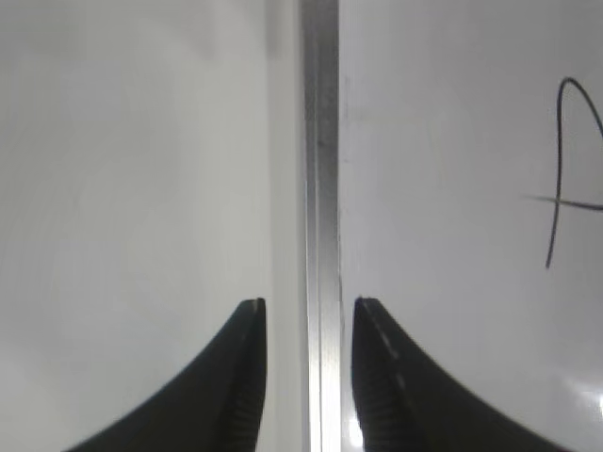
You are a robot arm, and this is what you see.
- Say how far the surface at [556, 421] is from the surface at [262, 258]. Report lengths in centimeters. Number only.
= 21.1
- Say how far the surface at [334, 434] is from the surface at [124, 290]. Report lengths in centimeters. Number only.
= 15.1
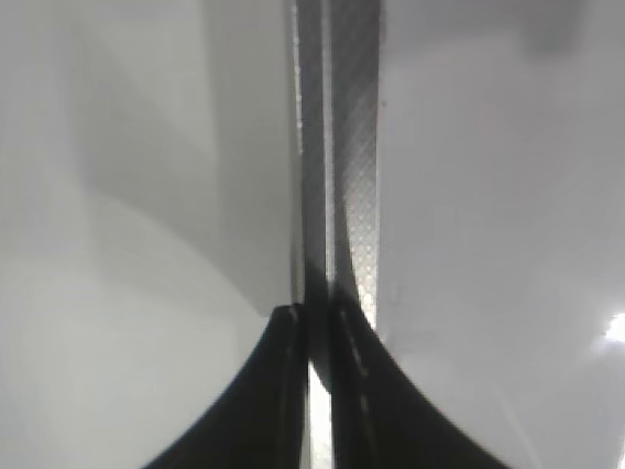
- Say how far the surface at [204, 294] is from the surface at [136, 438]. Report lengths in centimeters. Number only.
= 5.4
- Say how far the surface at [30, 154] is from the surface at [548, 292]. Report lengths in centimeters. Number only.
= 14.6
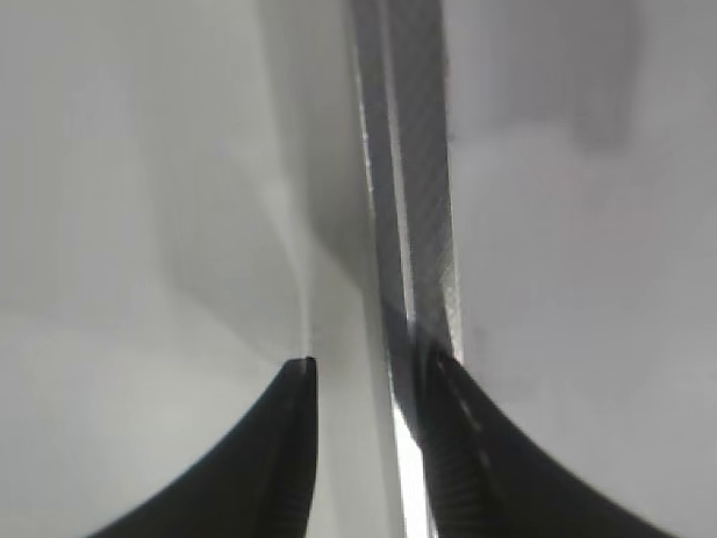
- Say how far the surface at [539, 504] is from the surface at [227, 442]. Report lengths in centimeters. Number only.
= 4.4
- Say how far the surface at [195, 427] is from the surface at [540, 378]. Report lengths in centimeters. Number only.
= 9.7
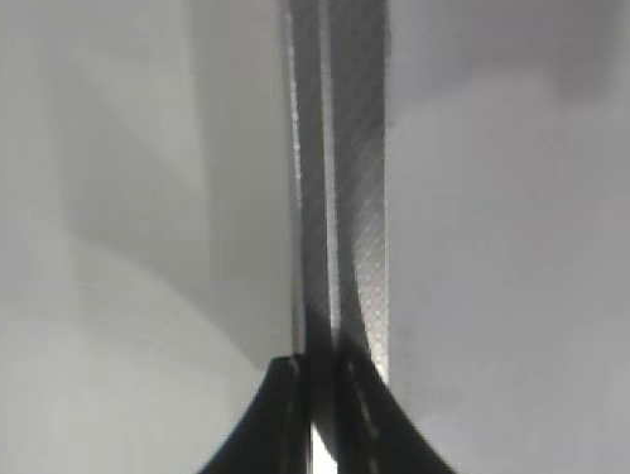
- Say how far the surface at [275, 328] is from the surface at [397, 381]. Report lengths in centimeters. Number only.
= 3.3
- Say how far the surface at [265, 215] is from the surface at [402, 127]. Report lengths in centimeters. Number only.
= 3.6
